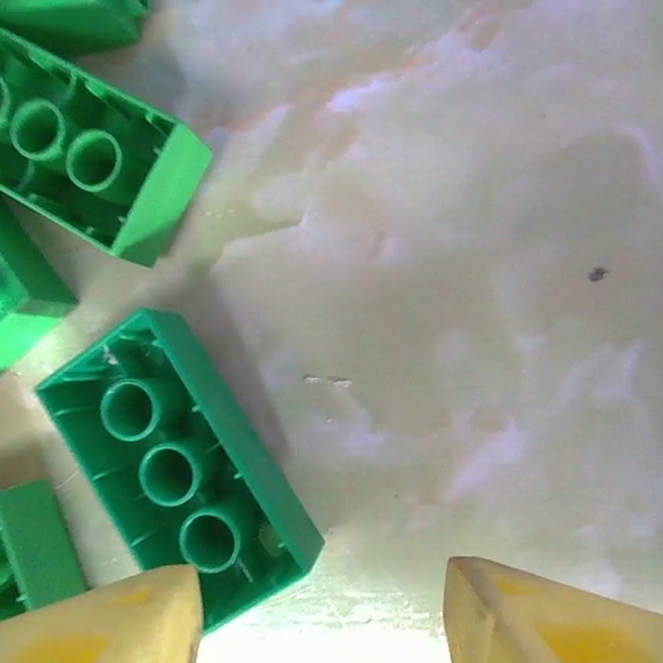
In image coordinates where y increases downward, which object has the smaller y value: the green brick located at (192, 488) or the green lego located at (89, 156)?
The green lego.
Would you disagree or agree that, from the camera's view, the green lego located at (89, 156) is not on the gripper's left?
Disagree.
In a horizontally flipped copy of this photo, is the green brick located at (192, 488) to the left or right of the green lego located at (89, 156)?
Left.
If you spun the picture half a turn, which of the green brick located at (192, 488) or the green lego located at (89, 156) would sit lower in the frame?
The green lego.
